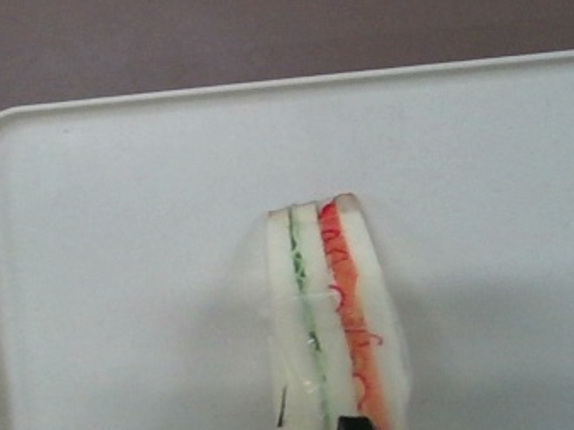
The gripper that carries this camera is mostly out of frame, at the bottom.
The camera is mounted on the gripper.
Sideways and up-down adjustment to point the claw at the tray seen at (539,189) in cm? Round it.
19 to the right, then 4 up

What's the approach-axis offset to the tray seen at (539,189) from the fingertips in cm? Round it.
18

